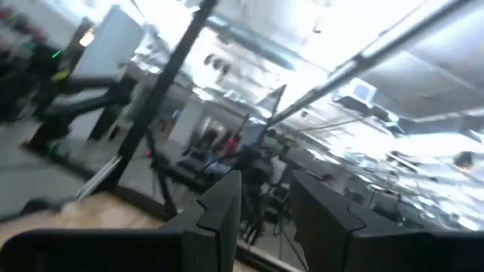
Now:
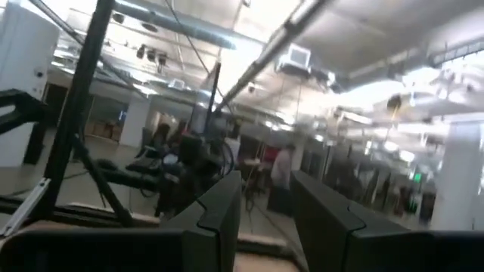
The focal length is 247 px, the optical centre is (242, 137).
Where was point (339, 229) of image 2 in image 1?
on the gripper
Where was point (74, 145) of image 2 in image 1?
[146, 134]
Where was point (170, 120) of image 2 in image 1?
[218, 127]
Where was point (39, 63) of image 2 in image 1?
[123, 56]
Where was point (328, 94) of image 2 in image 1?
[385, 136]
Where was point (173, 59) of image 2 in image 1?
[235, 71]
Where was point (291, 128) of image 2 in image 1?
[336, 160]
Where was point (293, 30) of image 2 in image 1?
[363, 64]
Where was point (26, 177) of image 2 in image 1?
[89, 150]
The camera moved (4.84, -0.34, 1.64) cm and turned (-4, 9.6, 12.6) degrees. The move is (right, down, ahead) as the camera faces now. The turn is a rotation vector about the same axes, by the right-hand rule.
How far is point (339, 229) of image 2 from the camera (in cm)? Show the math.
Same point in image 1: it moves with the camera, so can't triangulate
Estimated depth: about 6.4 cm
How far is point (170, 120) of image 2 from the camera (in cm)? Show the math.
Same point in image 1: (218, 127)
Lens distortion: small
Without the rotation = (218, 127) rotated by (4, -9.6, -12.6) degrees = (172, 120)
Disparity in x = 172 - 170 = 2 px, too small to triangulate
Estimated depth: about 437.4 cm
